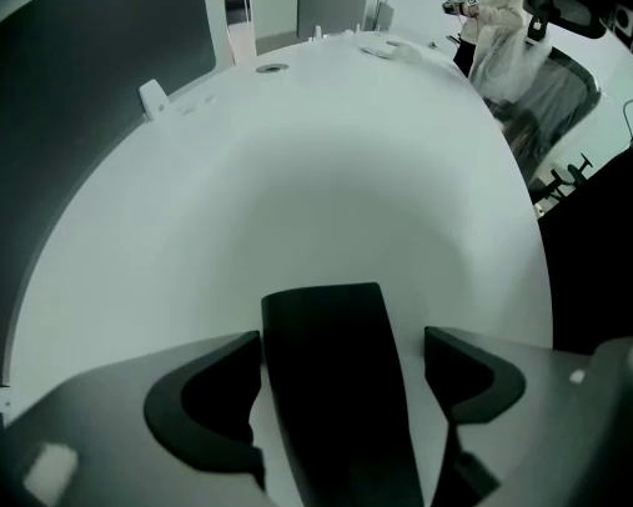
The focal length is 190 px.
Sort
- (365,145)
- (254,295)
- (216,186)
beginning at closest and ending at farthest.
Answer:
1. (254,295)
2. (216,186)
3. (365,145)

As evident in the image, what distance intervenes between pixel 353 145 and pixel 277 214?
0.110 m

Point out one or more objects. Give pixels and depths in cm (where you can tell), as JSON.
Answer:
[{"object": "black glasses case", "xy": [338, 420]}, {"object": "white table", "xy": [362, 164], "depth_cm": 16.2}]

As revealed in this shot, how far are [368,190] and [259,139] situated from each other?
0.130 meters

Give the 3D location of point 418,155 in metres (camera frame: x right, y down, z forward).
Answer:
(0.109, -0.108, 0.170)

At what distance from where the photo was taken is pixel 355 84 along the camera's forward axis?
0.253 metres

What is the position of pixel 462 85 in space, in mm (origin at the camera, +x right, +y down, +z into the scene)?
(415, -509, 333)

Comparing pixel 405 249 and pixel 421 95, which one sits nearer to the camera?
pixel 405 249

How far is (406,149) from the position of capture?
0.174 m

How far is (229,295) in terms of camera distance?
116 millimetres

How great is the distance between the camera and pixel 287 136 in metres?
0.181

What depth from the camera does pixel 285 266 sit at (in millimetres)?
123

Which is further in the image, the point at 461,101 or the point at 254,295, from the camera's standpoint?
the point at 461,101

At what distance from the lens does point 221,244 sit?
0.430ft

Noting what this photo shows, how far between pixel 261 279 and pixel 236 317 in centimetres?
2.8

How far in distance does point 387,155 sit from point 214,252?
7.05 inches

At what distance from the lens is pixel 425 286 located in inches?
4.49

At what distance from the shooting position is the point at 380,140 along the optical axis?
0.179 metres
